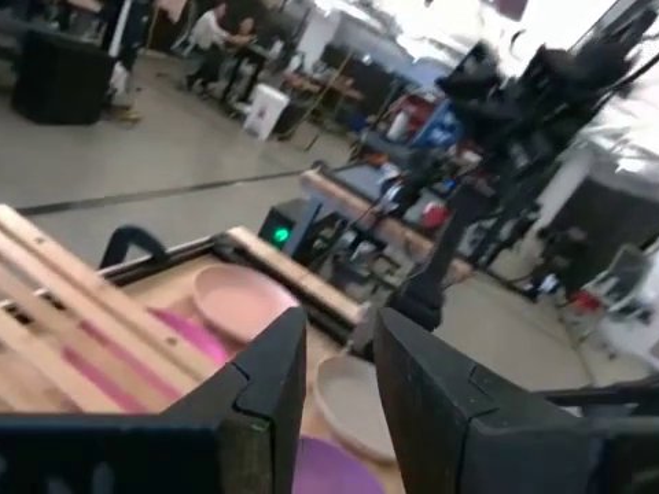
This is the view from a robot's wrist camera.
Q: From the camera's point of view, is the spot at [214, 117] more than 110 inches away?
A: Yep.
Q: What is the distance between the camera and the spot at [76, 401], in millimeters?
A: 243 millimeters.
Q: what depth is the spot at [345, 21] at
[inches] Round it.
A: 211 inches.
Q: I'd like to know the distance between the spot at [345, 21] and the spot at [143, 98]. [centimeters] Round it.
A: 256 centimeters.
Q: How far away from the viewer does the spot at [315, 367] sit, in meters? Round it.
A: 0.69 meters.
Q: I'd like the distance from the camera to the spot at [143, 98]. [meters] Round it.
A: 4.98 meters.
